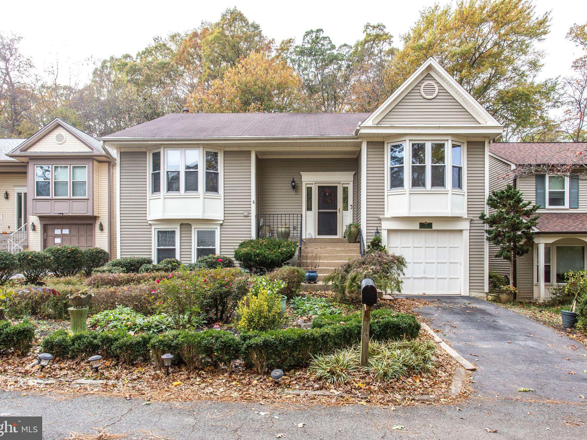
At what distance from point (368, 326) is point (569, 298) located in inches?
503

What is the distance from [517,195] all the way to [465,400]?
29.9ft

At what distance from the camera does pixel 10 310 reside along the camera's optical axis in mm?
7056

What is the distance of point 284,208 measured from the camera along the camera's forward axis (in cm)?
1336

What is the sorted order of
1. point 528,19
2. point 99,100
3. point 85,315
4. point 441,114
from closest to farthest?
1. point 85,315
2. point 441,114
3. point 528,19
4. point 99,100

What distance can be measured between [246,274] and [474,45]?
2214cm

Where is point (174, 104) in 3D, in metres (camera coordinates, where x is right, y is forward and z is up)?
(-9.25, 26.82, 8.95)

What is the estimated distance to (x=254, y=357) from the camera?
4360 millimetres

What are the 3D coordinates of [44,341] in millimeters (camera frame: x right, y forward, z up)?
(-3426, 4793, -1674)

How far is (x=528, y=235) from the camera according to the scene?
1083 centimetres

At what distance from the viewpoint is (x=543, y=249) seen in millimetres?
12684

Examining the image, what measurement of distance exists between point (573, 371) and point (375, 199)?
23.3ft

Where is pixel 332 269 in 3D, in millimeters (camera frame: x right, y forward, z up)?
(1245, 10897, -1567)

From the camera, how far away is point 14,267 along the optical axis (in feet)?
32.9

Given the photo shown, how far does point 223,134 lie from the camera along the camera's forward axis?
11.9m

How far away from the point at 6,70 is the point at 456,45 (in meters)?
32.0

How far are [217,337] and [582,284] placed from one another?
30.4 ft

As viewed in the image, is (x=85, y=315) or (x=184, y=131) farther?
(x=184, y=131)

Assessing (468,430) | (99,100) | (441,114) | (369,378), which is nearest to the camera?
(468,430)

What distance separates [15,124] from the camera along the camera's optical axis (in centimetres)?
2569

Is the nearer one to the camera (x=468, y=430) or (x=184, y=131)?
(x=468, y=430)

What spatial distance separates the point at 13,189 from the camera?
52.2ft

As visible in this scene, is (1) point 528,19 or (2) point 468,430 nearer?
(2) point 468,430
